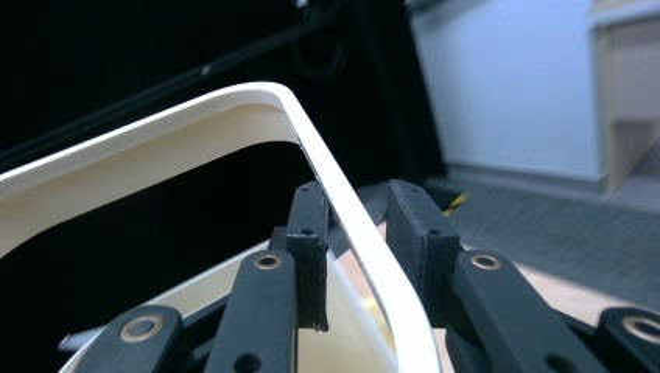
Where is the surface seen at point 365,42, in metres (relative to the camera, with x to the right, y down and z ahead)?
(0.155, -0.619, 1.453)

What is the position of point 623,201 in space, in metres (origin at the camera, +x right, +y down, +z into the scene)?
(1.127, 0.058, 1.284)

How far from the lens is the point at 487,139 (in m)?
1.646

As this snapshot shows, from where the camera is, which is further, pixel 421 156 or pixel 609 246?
pixel 421 156

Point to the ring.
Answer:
[193,126]

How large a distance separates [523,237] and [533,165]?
39.7 centimetres

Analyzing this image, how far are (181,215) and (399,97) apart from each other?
3.536 ft

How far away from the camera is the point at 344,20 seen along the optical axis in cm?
147.1

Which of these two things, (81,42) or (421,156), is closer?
(81,42)

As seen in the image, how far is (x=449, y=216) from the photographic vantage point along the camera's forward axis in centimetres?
160.5

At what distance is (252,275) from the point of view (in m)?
0.064

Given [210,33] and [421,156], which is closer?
[210,33]

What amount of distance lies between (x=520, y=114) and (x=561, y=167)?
0.931 feet

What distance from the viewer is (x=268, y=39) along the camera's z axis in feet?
4.368

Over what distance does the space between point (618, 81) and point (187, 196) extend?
160.6 centimetres

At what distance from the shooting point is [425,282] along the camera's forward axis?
7.8cm

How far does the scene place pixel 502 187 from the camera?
1644 mm

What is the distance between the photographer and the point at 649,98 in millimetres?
1101
